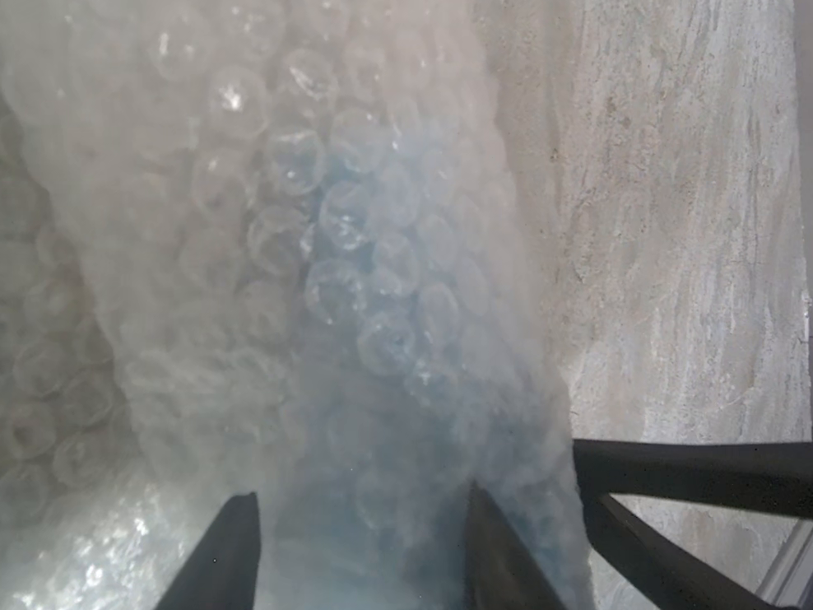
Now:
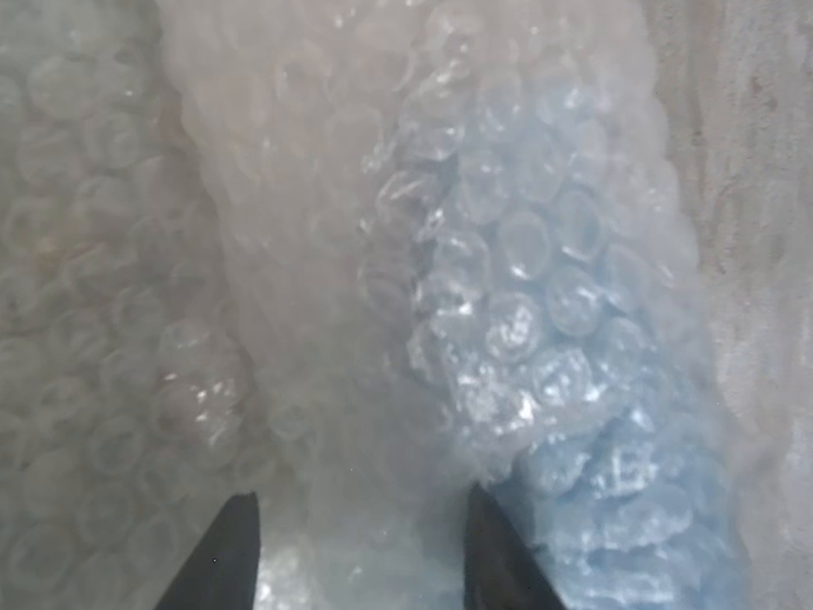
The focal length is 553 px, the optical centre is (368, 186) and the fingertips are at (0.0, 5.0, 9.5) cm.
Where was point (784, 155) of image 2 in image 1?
[637, 169]
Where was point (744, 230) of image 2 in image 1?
[599, 239]
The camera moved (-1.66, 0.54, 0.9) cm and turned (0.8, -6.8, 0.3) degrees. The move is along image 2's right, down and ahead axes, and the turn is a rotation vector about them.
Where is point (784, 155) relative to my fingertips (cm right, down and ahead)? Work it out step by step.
Match in image 1: (637, 169)
Lens distortion: small
Without the rotation = (637, 169) rotated by (-0.8, 6.8, -0.3) degrees = (723, 174)
Disparity in x = 723 - 784 = -61 px
Pixels from centre = 723 - 368 = 355 px
Depth = (focal length * move right - pixels from centre * move ahead) / disparity = (553 * (-1.66) - 355 * 0.9) / (-61) = (-917.98 - 319.5) / (-61) = -1237.48 / (-61) = 20.3 cm
Right of the camera = (x - centre x) * depth / focal length = (784 - 368) * 20.3 / 553 = 15.3 cm
Down from the camera = (y - centre y) * depth / focal length = (155 - 186) * 20.3 / 553 = -1.1 cm
Offset = (right, down, depth) - fingertips = (15.3, -1.1, 20.3) - (0.0, 5.0, 9.5) = (15.3, -6.1, 10.8) cm
Would the fingertips close on that exact spot? no
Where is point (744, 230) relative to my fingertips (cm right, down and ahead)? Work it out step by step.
Match in image 1: (599, 239)
Lens distortion: small
Without the rotation = (599, 239) rotated by (-0.8, 6.8, -0.3) degrees = (681, 249)
Disparity in x = 681 - 744 = -63 px
Pixels from centre = 681 - 368 = 313 px
Depth = (focal length * move right - pixels from centre * move ahead) / disparity = (553 * (-1.66) - 313 * 0.9) / (-63) = (-917.98 - 281.7) / (-63) = -1199.68 / (-63) = 19.0 cm
Right of the camera = (x - centre x) * depth / focal length = (744 - 368) * 19.0 / 553 = 12.9 cm
Down from the camera = (y - centre y) * depth / focal length = (230 - 186) * 19.0 / 553 = 1.5 cm
Offset = (right, down, depth) - fingertips = (12.9, 1.5, 19.0) - (0.0, 5.0, 9.5) = (12.9, -3.5, 9.5) cm
Would the fingertips close on that exact spot? no
